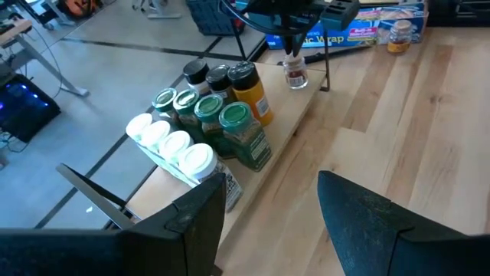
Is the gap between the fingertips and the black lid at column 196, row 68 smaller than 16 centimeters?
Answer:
No.
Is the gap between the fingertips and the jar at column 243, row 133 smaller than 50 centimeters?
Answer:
Yes.
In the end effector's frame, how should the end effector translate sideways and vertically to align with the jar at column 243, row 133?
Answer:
Left: 1.5 centimeters / down: 4.9 centimeters.
